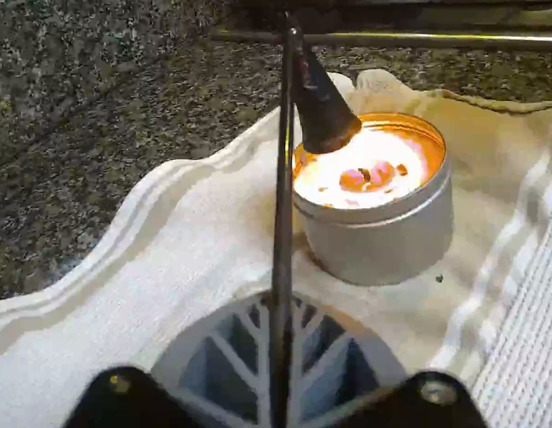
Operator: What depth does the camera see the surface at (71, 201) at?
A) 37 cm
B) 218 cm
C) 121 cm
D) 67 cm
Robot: A
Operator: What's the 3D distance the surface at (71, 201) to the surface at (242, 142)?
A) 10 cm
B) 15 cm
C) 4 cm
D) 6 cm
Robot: B
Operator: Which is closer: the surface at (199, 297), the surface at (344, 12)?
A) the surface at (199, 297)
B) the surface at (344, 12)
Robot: A
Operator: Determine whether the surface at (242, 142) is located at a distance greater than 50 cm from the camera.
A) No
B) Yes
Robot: A
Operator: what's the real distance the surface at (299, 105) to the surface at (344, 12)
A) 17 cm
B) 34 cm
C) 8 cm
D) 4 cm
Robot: B
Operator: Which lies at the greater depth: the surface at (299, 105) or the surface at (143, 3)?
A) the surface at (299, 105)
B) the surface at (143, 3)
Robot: B
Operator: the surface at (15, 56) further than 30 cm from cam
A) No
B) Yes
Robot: B
